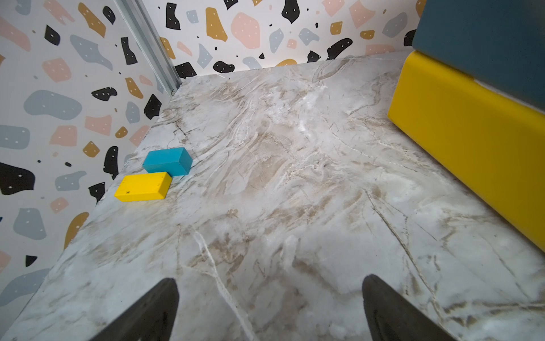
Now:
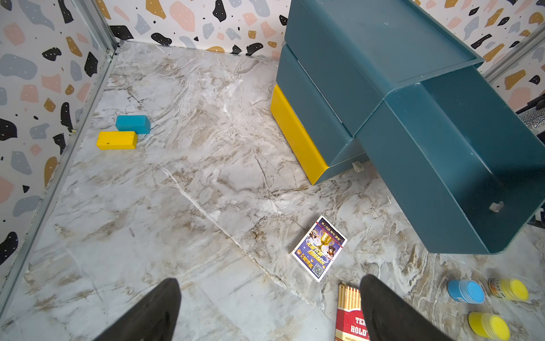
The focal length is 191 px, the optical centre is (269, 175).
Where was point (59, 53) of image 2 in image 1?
[114, 93]
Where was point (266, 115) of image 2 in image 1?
[380, 127]
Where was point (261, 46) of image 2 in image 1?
[350, 42]
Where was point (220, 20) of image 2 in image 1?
[292, 20]
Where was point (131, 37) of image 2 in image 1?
[194, 73]
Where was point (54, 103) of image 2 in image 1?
[99, 147]
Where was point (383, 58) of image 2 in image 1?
out of view
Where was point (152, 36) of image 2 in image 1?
[215, 66]
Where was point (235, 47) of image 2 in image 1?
[311, 54]
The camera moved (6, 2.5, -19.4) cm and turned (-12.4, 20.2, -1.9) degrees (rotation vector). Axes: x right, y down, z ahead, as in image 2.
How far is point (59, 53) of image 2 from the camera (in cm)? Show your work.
In image 1: (114, 93)
Lens distortion: small, but non-square pixels can throw off triangulation
Depth ≈ 38.0 cm
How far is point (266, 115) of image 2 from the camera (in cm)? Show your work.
In image 1: (380, 127)
Lens distortion: small
Corrected for the turn = (380, 127) rotated by (12.4, -20.2, 1.9) degrees = (309, 92)
Parallax in x = 309 − 266 = 43 px
Pixels from centre = 309 − 269 = 40 px
Depth = (focal length × move right − pixels from centre × move ahead) ÷ parallax = (191 × 6 − 40 × (-19.4)) ÷ 43 = (1146 − (-776)) ÷ 43 = 1922 ÷ 43 = 44.7 cm
